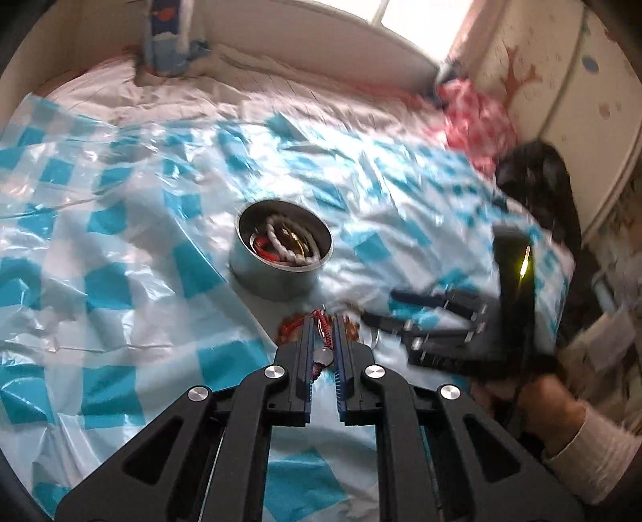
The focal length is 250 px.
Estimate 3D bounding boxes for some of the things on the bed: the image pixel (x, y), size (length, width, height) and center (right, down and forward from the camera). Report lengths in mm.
1. round metal bowl: [267, 280], [101, 98, 35], [-39, -15, 250] mm

